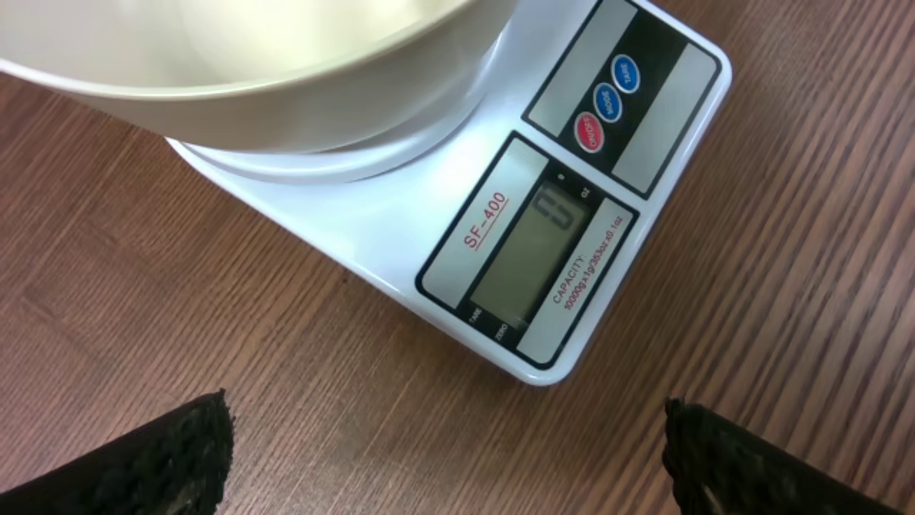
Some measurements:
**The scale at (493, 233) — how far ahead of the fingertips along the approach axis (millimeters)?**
80 millimeters

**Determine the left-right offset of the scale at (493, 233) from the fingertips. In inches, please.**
right: 0.5 inches

